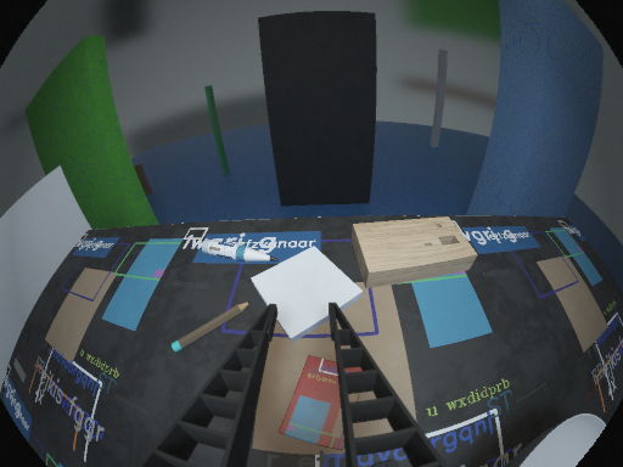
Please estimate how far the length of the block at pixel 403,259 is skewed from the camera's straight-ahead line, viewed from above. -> 89 degrees
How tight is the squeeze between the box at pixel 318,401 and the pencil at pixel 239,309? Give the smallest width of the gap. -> 7.5 cm
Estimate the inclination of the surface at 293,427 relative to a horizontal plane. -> 0 degrees
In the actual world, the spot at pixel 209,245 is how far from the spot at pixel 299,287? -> 12.4 cm
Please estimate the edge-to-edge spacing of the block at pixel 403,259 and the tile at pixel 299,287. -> 1.0 cm
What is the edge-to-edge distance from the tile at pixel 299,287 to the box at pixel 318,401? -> 2.0 cm
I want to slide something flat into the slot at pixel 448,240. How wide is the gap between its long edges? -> 1.4 cm
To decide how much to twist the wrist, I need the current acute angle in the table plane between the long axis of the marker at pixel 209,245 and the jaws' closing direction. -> 15 degrees
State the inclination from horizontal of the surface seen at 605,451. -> 81 degrees
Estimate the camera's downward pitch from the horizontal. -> 40 degrees
